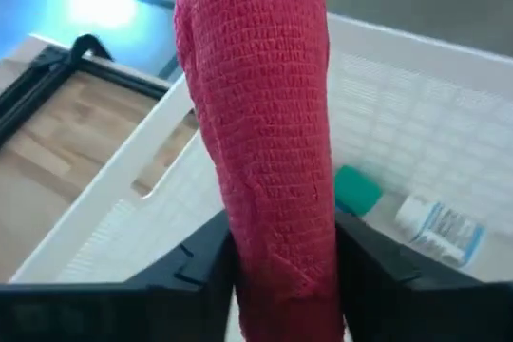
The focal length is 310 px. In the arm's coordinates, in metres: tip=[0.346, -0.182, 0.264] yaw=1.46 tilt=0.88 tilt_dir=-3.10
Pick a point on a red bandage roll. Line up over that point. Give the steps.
Red bandage roll: at (264, 142)
Spot straight below the gripper: (289, 224)
Gap right in the picture ≈ -0.001 m
Gap up in the picture ≈ 0.004 m
Picture right, in the arm's axes = (cos(yaw), sin(yaw)) = (cos(1.46), sin(1.46)) = (0.111, 0.994)
Picture up, in the arm's axes = (-sin(yaw), cos(yaw)) = (-0.994, 0.111)
Move = gap right × picture right + gap up × picture up = -0.001 × (0.111, 0.994) + 0.004 × (-0.994, 0.111) = (-0.004, -0.001) m
Goal = tip + move = (0.346, -0.182) + (-0.004, -0.001) = (0.342, -0.183) m
Length of the move = √((-0.004)² + (-0.001)²) = 0.004 m
Lined up before the move (within 0.02 m)? 0.004 < 0.02, so yes
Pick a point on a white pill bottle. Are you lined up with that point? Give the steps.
White pill bottle: at (438, 228)
Spot straight below the gripper: (289, 224)
Gap right in the picture ≈ 0.127 m
Gap up in the picture ≈ 0.061 m
Picture right, in the arm's axes = (cos(yaw), sin(yaw)) = (cos(1.46), sin(1.46)) = (0.111, 0.994)
Picture up, in the arm's axes = (-sin(yaw), cos(yaw)) = (-0.994, 0.111)
Move = gap right × picture right + gap up × picture up = 0.127 × (0.111, 0.994) + 0.061 × (-0.994, 0.111) = (-0.047, 0.133) m
Goal = tip + move = (0.346, -0.182) + (-0.047, 0.133) = (0.299, -0.049) m
Length of the move = √((-0.047)² + 0.133²) = 0.141 m
Lined up (within 0.02 m)? 0.141 ≥ 0.02, so no
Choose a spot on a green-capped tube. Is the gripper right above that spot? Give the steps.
Green-capped tube: at (356, 190)
Spot straight below the gripper: (289, 224)
Gap right in the picture ≈ 0.056 m
Gap up in the picture ≈ 0.107 m
Picture right, in the arm's axes = (cos(yaw), sin(yaw)) = (cos(1.46), sin(1.46)) = (0.111, 0.994)
Picture up, in the arm's axes = (-sin(yaw), cos(yaw)) = (-0.994, 0.111)
Move = gap right × picture right + gap up × picture up = 0.056 × (0.111, 0.994) + 0.107 × (-0.994, 0.111) = (-0.100, 0.068) m
Goal = tip + move = (0.346, -0.182) + (-0.100, 0.068) = (0.246, -0.114) m
Length of the move = √((-0.100)² + 0.068²) = 0.121 m
Lined up (within 0.02 m)? 0.121 ≥ 0.02, so no
